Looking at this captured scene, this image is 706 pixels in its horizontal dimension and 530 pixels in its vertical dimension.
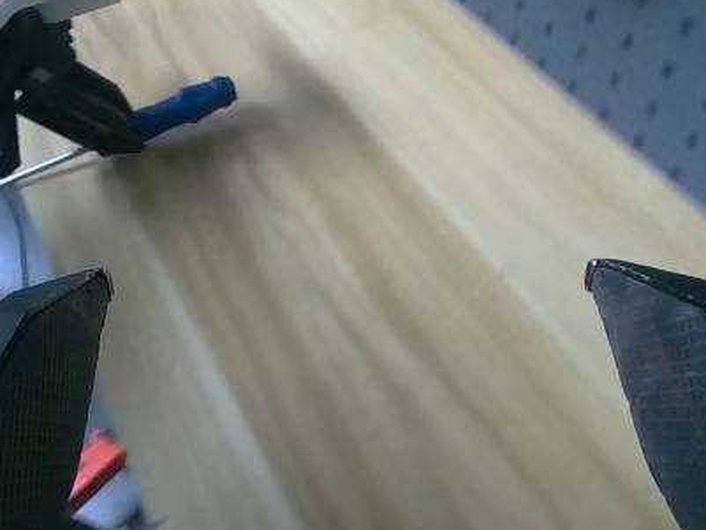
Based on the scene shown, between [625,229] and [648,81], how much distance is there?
8.0 cm

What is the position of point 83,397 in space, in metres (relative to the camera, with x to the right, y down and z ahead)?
(-0.035, 0.017, 0.088)

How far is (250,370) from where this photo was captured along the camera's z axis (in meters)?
0.326

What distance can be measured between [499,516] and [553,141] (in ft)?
0.654

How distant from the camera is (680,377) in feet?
0.279

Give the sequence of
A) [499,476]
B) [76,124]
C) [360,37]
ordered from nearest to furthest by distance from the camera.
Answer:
[499,476] → [76,124] → [360,37]

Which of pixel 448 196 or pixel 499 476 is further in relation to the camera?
pixel 448 196

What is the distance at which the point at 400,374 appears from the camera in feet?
1.048

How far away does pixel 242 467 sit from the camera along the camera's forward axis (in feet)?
0.993

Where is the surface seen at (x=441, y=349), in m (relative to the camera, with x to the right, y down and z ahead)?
(0.040, 0.038, 0.324)

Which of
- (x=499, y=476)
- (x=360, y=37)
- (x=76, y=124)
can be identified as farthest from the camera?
(x=360, y=37)

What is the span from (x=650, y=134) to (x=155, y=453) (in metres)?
0.300

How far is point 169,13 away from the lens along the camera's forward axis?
1.570ft

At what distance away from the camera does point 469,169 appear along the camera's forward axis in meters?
0.377

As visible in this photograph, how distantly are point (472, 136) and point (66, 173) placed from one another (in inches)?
9.44

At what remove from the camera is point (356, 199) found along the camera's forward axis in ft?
1.226

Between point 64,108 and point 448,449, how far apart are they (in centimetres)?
25.0

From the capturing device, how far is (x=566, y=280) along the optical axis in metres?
0.337

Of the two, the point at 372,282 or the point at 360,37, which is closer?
the point at 372,282

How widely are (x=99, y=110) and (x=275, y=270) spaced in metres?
0.130

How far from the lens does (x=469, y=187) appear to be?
0.371 metres

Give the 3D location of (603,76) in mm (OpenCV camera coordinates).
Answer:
(136, -103, 386)

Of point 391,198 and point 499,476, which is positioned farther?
point 391,198
